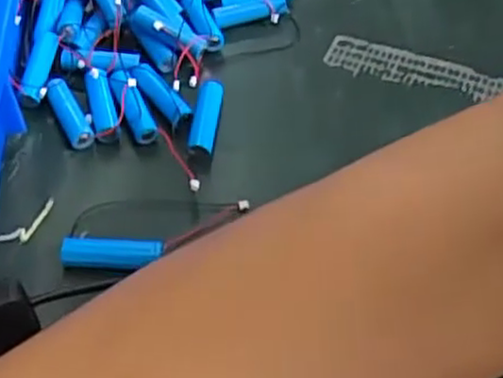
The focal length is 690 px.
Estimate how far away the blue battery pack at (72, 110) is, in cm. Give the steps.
Endpoints: (52, 79), (86, 149)
Physical size: about 4.4 cm
Size in the image = sqrt((86 - 52)^2 + (149 - 79)^2) = 78 px
Depth = focal length * physical size / size in the image = 690 * 4.4 / 78 = 38.9 cm
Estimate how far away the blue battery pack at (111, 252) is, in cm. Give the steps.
Endpoints: (60, 250), (162, 255)
Physical size: about 5.0 cm
Size in the image = sqrt((162 - 60)^2 + (255 - 250)^2) = 102 px
Depth = focal length * physical size / size in the image = 690 * 5.0 / 102 = 33.8 cm
